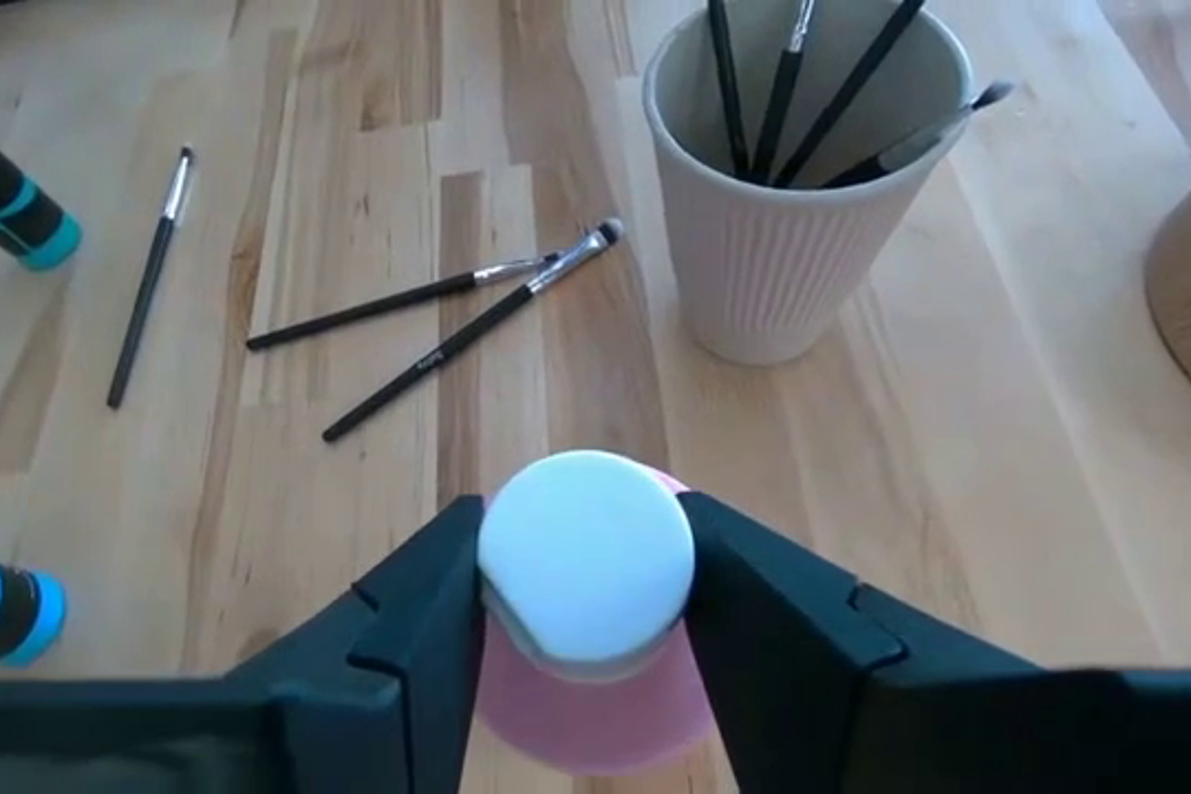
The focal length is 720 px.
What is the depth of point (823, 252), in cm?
19.5
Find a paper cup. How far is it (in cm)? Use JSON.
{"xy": [777, 250], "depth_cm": 19.5}
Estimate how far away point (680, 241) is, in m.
0.227
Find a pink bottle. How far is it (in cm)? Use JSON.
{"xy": [594, 702], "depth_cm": 10.1}
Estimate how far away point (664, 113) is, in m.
0.206
